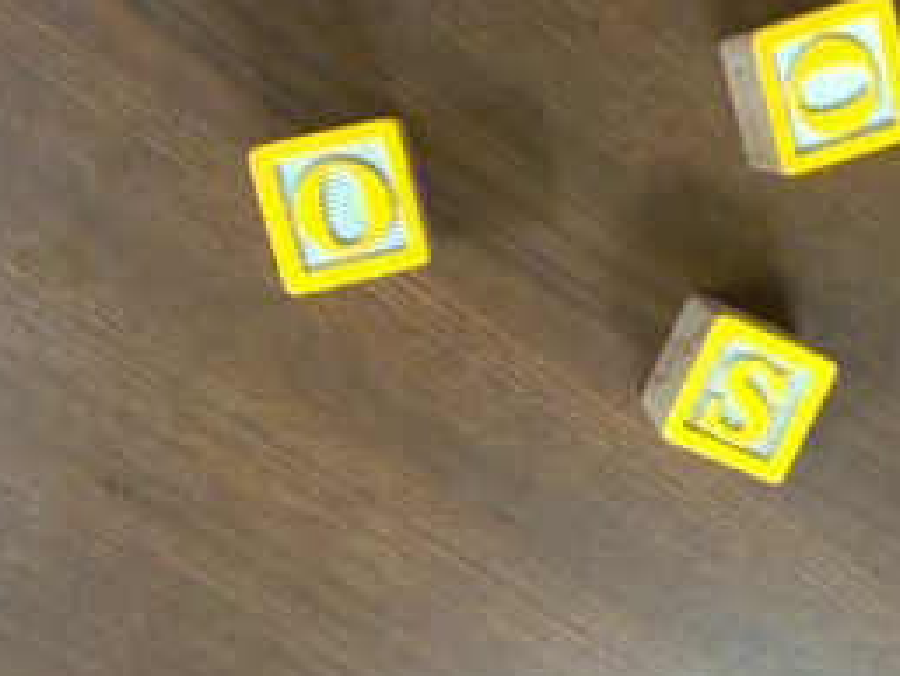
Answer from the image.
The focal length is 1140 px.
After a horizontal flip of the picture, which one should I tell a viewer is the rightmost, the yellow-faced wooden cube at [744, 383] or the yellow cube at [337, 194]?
the yellow cube
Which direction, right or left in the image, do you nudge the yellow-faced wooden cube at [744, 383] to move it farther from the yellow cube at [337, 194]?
right
